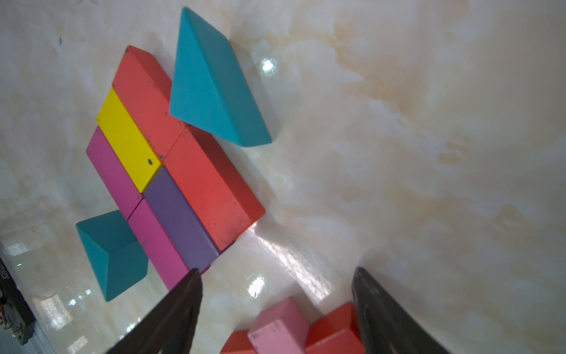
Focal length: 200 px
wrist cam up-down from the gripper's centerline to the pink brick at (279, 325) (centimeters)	down 2.4
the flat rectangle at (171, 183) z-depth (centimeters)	11.6
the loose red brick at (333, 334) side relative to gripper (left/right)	right
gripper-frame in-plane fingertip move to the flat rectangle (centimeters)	left 6.2 / up 2.9
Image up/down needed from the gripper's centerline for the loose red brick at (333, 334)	down
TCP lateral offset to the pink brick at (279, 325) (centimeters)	right 0.1
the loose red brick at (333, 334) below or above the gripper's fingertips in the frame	below
